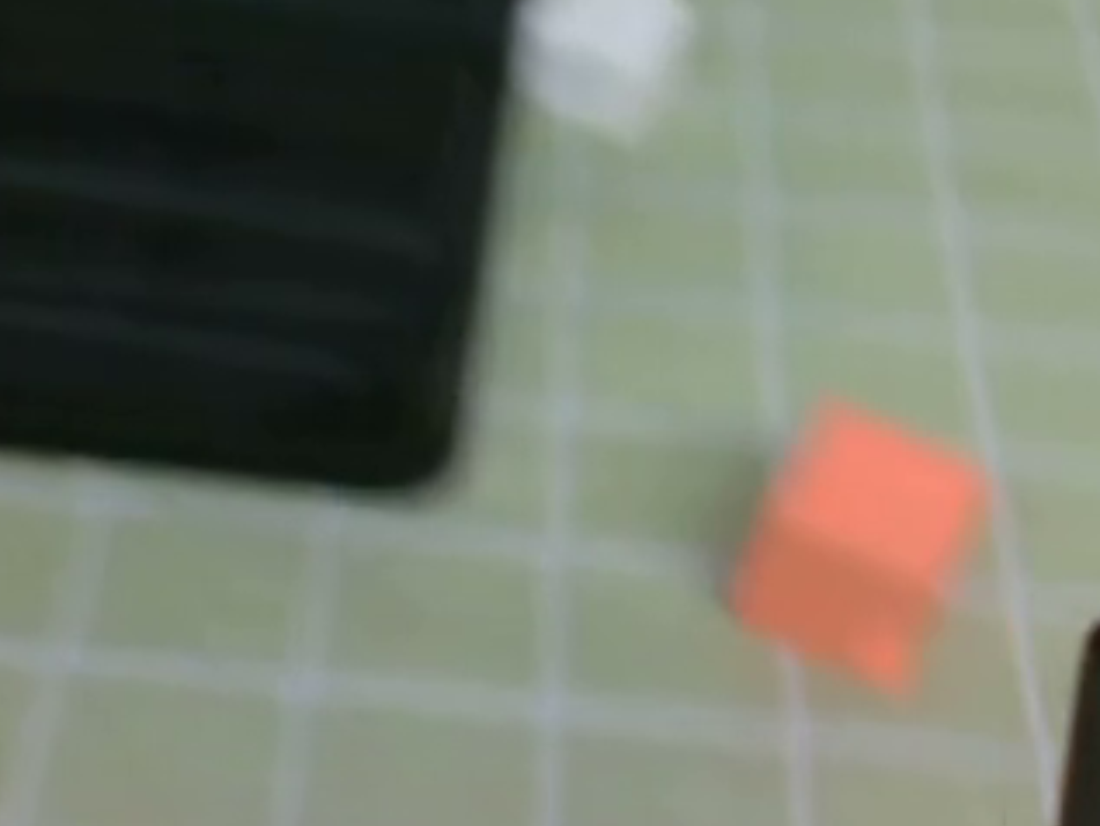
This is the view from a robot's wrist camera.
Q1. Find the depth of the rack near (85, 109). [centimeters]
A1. 53.8

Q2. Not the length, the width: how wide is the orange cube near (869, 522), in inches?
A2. 1.6

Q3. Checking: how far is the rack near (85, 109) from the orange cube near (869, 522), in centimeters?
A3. 22.5

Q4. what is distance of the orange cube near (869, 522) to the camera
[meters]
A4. 0.429

